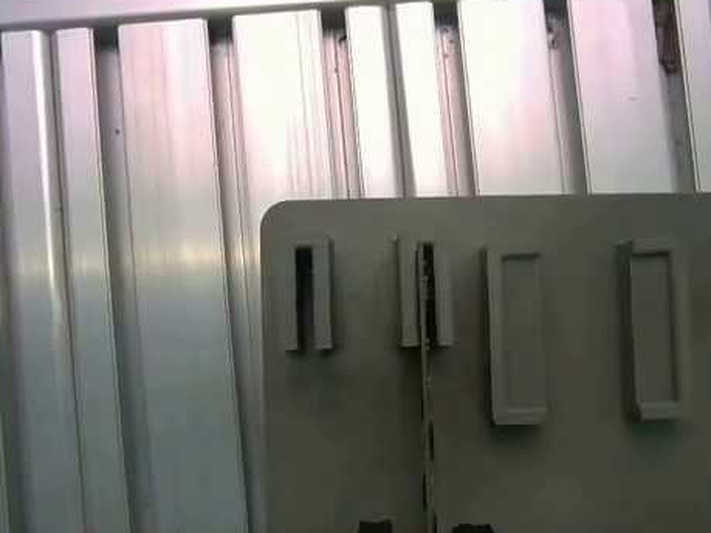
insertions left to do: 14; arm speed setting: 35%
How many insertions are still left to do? There are 14 insertions left to do.
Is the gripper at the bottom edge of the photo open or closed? The gripper looks open, as there is a clear gap between its two dark fingertips.
please estimate depth for the spot at pixel (x=361, y=481)
Use inches. Number only. 8
Estimate depth: the spot at pixel (x=335, y=282). Use inches. Number only. 8
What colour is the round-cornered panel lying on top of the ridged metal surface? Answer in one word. Grey
Check: the grey fixture plate at pixel (x=570, y=518) nearer than 4 in to camera? no
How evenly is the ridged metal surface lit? The lighting is uneven, with bright glare on the metal towards the top of the photo and duller areas lower down.
What distance separates the spot at pixel (x=707, y=354) from the camera in inches? Number only. 8
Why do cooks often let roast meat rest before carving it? Resting helps the meat hold on to its juices, so less runs out when it is cut.
